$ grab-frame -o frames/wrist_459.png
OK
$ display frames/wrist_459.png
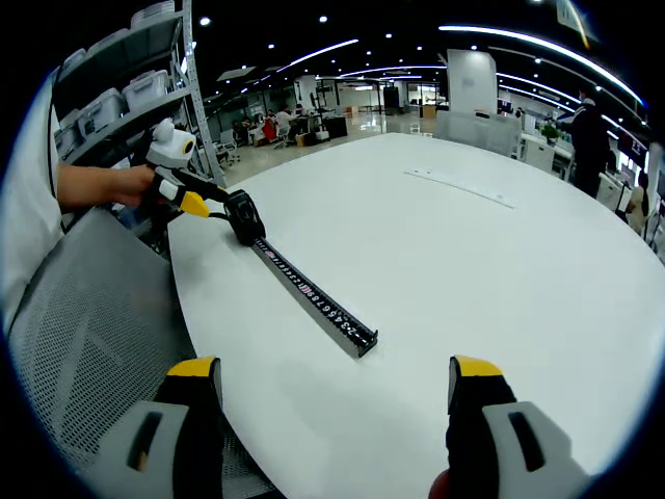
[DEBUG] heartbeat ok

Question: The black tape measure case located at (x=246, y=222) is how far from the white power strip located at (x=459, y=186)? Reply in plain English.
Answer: That's roughly 46.5cm.

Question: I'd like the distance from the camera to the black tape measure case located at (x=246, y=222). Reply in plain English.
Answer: Its depth is about 33.4cm.

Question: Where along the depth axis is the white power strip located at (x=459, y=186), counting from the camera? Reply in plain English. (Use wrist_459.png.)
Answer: The depth is 44.5cm.

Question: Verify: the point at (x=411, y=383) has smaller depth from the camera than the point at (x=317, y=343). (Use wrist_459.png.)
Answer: Yes

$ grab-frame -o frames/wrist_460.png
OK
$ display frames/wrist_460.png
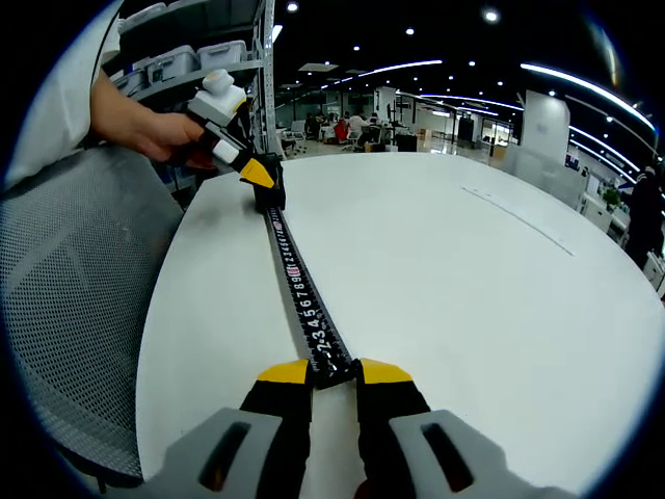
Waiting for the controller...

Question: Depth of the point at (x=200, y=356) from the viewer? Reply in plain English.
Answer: The depth is 12.6cm.

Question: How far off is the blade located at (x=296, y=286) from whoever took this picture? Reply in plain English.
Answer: Around 17.3cm.

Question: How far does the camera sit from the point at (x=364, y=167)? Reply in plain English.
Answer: Maybe 54.0cm.

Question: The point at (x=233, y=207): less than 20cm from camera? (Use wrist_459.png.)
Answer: No

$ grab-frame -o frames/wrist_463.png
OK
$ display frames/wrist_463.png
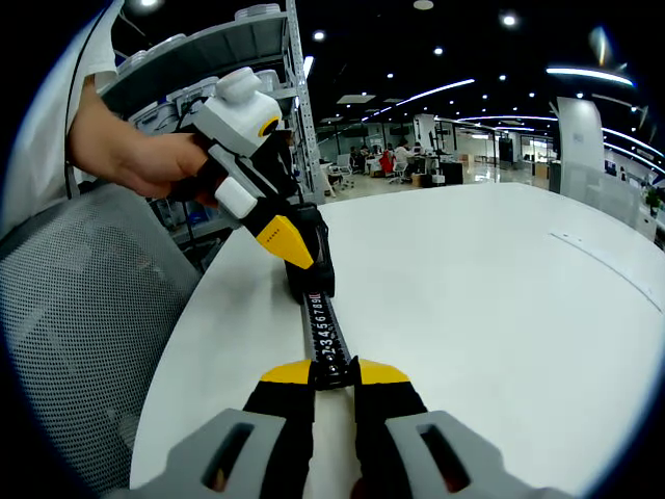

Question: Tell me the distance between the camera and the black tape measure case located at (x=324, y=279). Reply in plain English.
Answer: Maybe 19.4cm.

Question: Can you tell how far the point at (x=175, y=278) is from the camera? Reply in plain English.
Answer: Around 24.6cm.

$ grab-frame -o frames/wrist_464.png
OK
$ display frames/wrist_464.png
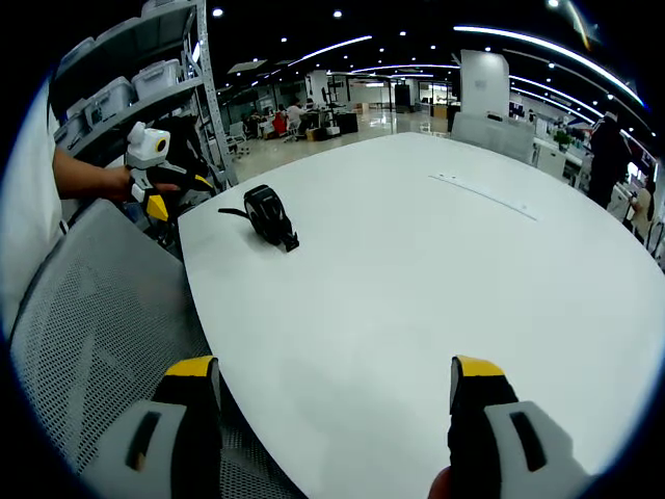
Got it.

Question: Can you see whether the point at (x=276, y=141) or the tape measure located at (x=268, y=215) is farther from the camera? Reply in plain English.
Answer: The point at (x=276, y=141) is further.

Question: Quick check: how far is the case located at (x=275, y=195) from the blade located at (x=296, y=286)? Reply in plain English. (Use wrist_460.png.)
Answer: About 17.7cm.

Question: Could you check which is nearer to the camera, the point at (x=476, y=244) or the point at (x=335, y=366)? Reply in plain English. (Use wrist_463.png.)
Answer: Pretty sure it's the point at (x=335, y=366).

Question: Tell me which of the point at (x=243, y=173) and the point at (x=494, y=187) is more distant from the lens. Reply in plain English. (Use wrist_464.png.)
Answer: The point at (x=243, y=173), it's more distant.

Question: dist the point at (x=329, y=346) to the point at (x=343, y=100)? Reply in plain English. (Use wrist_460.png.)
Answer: About 671.3cm apart.

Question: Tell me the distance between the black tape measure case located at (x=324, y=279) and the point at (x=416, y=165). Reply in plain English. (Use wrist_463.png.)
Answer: 476.8cm

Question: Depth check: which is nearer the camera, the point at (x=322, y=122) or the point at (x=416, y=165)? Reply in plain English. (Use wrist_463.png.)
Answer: That would be the point at (x=416, y=165).

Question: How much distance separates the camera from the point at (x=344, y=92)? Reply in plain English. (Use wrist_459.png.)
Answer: 494.6cm, roughly.

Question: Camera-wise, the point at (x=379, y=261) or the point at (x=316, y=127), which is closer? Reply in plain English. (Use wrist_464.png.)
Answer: It's the point at (x=379, y=261).

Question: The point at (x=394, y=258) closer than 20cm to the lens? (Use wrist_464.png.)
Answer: No

